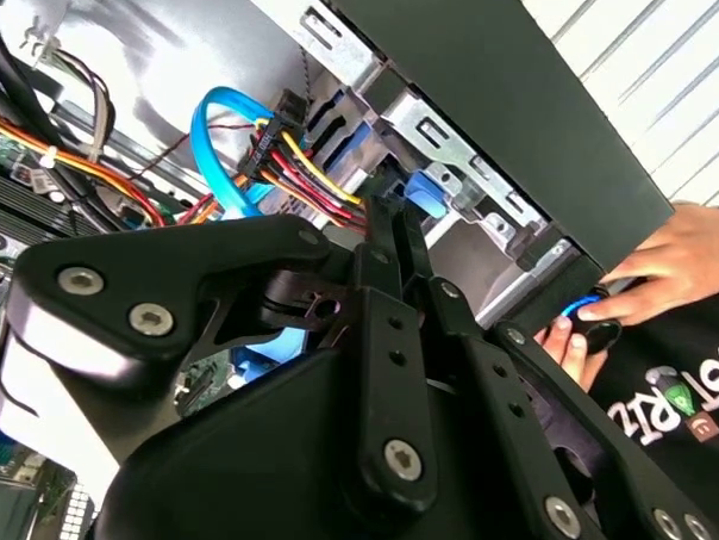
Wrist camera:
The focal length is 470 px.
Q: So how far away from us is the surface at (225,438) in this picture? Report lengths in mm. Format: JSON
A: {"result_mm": 64}
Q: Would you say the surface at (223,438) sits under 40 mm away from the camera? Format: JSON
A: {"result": false}
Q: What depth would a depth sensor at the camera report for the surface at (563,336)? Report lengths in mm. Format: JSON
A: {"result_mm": 428}
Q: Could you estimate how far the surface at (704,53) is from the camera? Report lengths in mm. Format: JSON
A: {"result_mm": 345}
